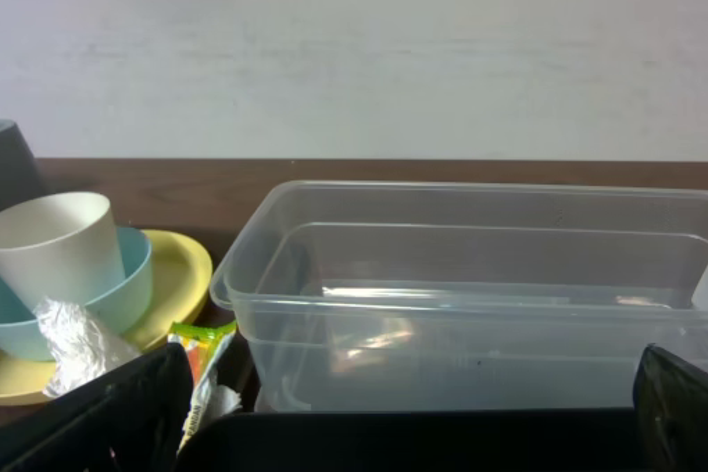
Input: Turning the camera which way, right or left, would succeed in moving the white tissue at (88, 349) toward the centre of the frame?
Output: left
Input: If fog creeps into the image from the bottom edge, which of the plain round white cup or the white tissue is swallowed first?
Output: the white tissue
